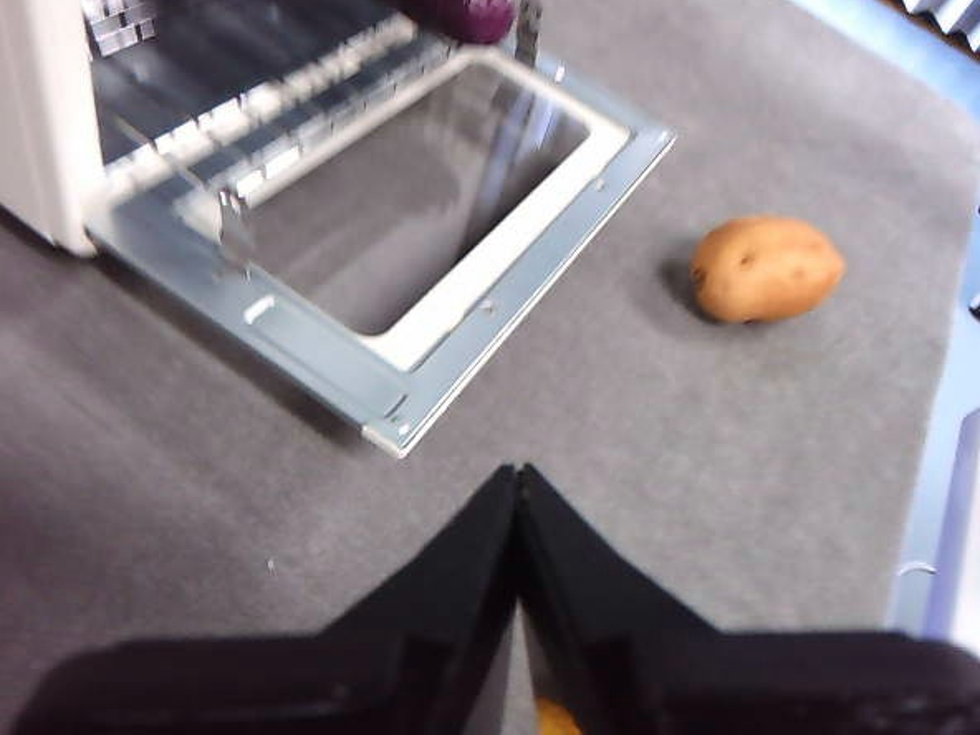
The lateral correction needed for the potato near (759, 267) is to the right.
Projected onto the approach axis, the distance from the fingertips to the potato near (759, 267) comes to 11.8 inches.
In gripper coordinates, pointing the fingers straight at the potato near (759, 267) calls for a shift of 5.3 inches to the right and 1.5 inches down.
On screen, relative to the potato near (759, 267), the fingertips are lower.
